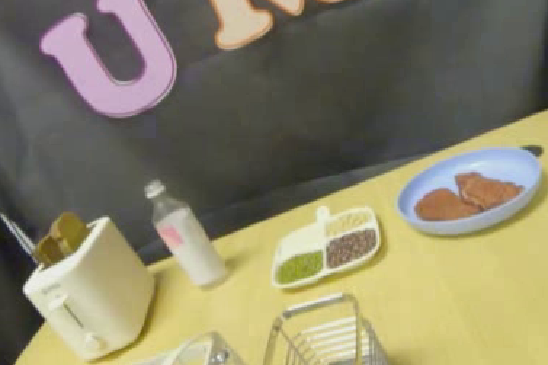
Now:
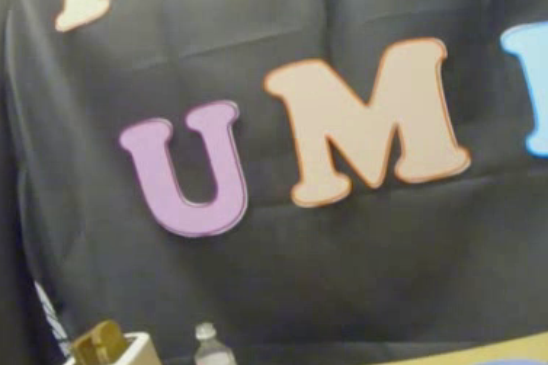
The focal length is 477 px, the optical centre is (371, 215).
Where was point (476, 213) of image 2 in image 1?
[406, 22]
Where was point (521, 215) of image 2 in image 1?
[452, 17]
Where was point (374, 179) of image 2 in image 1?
[294, 7]
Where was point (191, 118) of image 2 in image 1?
[101, 2]
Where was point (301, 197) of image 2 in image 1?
[225, 40]
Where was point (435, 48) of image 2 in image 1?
out of view
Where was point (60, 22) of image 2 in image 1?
out of view
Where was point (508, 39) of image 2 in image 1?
out of view
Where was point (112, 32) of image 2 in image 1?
out of view
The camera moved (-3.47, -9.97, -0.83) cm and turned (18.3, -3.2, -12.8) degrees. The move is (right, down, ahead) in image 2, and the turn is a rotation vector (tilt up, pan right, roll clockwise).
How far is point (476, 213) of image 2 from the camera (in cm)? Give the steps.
Match in image 1: (406, 22)
Lens distortion: too large to triangulate
Depth ≈ 94.5 cm
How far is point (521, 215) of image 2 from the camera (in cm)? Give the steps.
Match in image 1: (452, 17)
Lens distortion: too large to triangulate
Depth ≈ 93.2 cm
